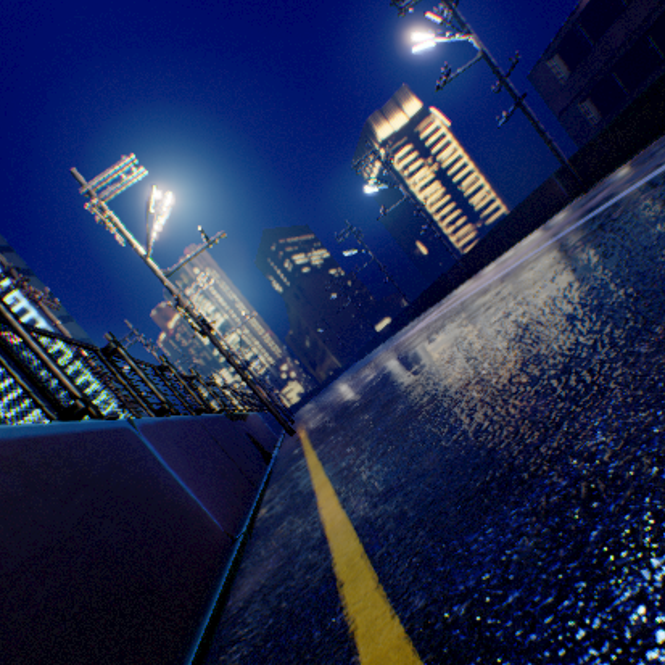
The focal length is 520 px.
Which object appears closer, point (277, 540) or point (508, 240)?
point (277, 540)

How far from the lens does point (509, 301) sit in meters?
5.71

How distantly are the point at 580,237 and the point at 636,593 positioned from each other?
6.42 metres

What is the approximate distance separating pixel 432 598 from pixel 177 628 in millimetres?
1624

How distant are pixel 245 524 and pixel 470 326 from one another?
3.64 meters

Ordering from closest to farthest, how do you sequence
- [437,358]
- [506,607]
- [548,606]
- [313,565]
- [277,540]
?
[548,606], [506,607], [313,565], [277,540], [437,358]

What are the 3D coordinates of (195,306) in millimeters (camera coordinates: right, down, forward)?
(-7101, -1137, 28302)

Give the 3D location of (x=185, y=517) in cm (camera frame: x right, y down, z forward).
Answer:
(-102, 131, 355)

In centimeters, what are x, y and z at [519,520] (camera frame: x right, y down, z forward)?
(48, 48, 123)

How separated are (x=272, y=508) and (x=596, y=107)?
33325 mm

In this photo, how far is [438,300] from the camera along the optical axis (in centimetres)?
3803

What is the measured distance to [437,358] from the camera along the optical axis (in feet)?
19.4

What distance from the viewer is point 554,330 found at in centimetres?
285

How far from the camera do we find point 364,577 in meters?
1.62

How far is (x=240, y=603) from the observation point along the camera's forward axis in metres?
2.46

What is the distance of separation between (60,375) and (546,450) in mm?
3480

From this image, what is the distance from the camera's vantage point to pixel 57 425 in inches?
116

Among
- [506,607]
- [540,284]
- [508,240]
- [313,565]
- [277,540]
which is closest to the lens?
[506,607]

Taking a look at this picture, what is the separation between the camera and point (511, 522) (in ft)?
4.10

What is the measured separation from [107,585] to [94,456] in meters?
1.09

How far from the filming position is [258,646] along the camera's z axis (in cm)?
175

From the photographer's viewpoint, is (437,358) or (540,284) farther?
(437,358)

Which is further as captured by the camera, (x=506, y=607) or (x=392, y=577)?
(x=392, y=577)
